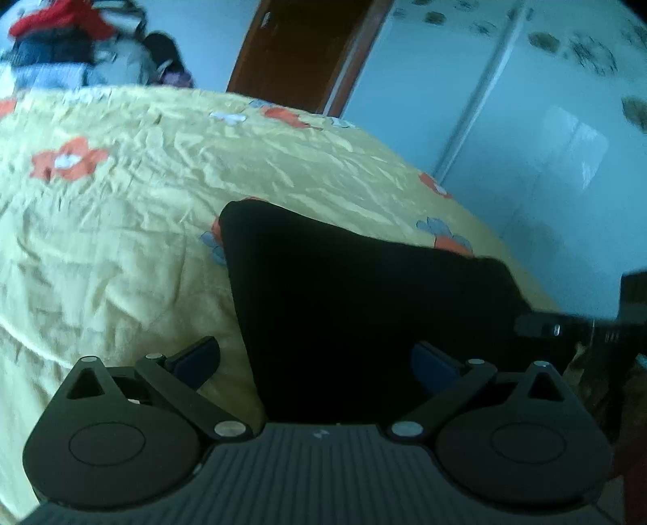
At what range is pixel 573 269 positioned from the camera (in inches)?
21.77

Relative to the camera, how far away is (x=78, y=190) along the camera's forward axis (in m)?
0.178

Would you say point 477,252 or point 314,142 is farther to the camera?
point 314,142

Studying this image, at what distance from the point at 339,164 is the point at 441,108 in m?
0.740

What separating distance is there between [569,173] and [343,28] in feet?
7.315

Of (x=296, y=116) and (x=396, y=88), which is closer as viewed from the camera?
(x=296, y=116)

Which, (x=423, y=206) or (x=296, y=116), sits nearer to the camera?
(x=423, y=206)

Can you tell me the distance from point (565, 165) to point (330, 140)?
614mm

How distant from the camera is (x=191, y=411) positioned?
6.4 cm

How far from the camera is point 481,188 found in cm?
78.5

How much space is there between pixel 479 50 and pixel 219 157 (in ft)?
3.219

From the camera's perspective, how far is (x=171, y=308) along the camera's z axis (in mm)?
149

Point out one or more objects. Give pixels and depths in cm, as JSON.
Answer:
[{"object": "yellow flowered bedspread", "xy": [121, 242], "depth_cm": 16.5}]

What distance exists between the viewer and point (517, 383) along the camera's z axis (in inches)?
2.83

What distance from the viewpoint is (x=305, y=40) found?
6.080 ft

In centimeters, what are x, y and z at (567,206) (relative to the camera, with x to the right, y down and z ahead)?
(62.2, -16.4, 55.7)

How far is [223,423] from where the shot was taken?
60mm

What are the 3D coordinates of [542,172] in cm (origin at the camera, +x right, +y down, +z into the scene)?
(58.7, -26.3, 60.9)
